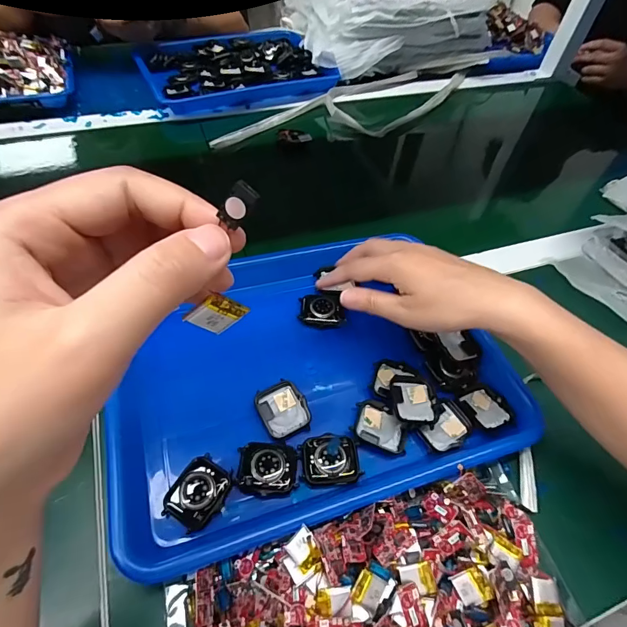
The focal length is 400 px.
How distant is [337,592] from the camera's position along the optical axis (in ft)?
0.78

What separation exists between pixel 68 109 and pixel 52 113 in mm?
24

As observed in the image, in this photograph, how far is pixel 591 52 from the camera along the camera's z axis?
2.723 feet

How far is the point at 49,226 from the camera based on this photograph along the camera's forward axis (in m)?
0.11

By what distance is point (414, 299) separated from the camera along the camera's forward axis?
0.29 m

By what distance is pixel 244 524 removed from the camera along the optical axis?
11.07 inches

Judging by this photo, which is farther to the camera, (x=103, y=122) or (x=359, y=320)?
(x=103, y=122)

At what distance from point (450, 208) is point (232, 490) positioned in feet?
5.49

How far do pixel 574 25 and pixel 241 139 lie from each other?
0.67 m

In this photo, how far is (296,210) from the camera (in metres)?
1.08

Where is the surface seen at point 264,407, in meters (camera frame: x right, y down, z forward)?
(-0.040, 0.077, 0.324)

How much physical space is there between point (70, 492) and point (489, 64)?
91.9 centimetres

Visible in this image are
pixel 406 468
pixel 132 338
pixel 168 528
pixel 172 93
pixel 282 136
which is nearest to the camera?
pixel 132 338

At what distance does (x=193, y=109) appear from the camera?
0.64 m

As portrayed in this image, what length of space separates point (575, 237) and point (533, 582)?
393 mm

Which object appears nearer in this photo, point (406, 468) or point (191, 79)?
point (406, 468)

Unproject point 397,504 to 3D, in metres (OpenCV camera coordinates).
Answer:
(0.062, 0.140, 0.291)

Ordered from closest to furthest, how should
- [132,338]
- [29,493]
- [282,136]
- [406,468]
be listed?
[132,338], [29,493], [406,468], [282,136]

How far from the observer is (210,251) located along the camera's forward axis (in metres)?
0.12

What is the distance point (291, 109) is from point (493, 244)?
116.8 centimetres

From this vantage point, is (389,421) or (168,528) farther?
(389,421)

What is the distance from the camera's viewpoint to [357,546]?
259mm

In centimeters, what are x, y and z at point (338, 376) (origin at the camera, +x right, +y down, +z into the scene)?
(2.2, 5.6, 35.1)
